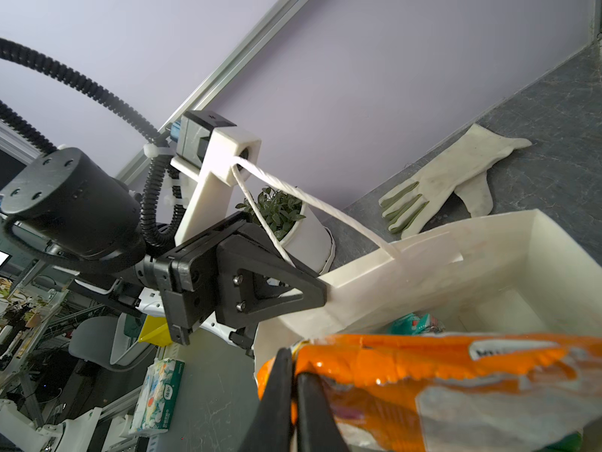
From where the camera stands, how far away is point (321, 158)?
1.954 feet

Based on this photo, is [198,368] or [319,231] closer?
[319,231]

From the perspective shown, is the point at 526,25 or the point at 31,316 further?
the point at 31,316

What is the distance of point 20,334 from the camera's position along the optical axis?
248.1cm

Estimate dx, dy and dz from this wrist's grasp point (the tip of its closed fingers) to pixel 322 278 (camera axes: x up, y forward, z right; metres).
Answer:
(0.013, 0.085, 0.019)

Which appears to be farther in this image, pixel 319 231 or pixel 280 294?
pixel 319 231

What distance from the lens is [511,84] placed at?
533 millimetres

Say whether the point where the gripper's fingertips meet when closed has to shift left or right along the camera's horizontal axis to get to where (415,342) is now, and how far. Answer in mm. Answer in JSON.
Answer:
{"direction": "right", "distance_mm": 43}

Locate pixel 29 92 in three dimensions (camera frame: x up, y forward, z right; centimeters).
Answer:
(23.3, 44.8, -50.6)

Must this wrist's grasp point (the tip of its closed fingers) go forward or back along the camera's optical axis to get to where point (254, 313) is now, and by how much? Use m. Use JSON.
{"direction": "forward", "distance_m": 0.092}

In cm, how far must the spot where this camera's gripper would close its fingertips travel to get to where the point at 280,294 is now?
9.8

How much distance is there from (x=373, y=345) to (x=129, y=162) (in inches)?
25.22

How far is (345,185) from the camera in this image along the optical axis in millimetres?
648

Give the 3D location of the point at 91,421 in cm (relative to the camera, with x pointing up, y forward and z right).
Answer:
(-55.0, 76.2, -63.2)

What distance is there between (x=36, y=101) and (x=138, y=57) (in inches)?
8.81

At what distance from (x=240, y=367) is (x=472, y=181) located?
0.575 metres

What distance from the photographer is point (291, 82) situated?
0.486 m

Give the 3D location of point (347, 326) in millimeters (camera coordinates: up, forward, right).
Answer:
(-73, 203, 36)

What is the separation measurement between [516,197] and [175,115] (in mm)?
610

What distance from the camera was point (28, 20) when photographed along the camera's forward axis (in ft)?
1.265

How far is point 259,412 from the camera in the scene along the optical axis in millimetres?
65

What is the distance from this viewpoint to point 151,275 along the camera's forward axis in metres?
0.207

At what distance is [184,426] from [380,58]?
83.4cm

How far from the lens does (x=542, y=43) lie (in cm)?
49.7

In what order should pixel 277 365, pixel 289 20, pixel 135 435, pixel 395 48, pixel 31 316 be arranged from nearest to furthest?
pixel 277 365
pixel 289 20
pixel 395 48
pixel 135 435
pixel 31 316

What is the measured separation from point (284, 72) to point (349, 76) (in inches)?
5.07

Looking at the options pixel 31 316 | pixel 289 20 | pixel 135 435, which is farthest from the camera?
pixel 31 316
